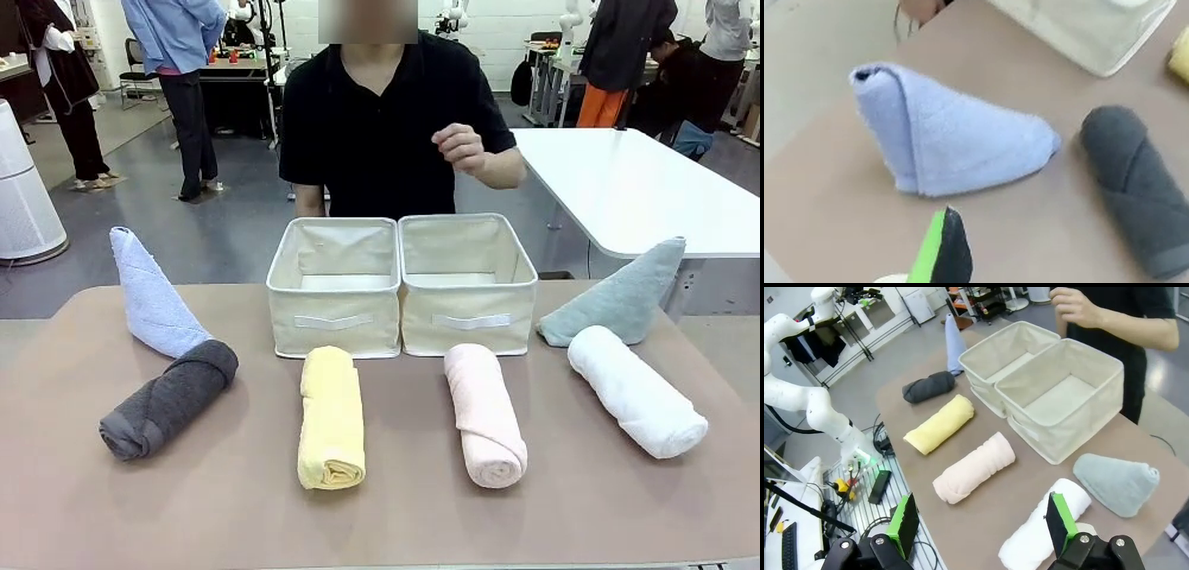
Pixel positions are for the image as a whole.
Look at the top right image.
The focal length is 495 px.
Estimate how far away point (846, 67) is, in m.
1.63
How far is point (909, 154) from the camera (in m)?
0.47
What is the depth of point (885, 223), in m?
0.52
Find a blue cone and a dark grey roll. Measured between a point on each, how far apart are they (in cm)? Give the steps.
Blue cone: at (949, 131), depth ≈ 46.4 cm
Dark grey roll: at (1144, 189), depth ≈ 51.5 cm
Gap across the image ≈ 21.0 cm
Depth gap = 51.5 - 46.4 = 5.1 cm
Straight-line distance = sqrt(gap across the image^2 + depth gap^2) = sqrt(21.0^2 + 5.1^2) = 21.6 cm
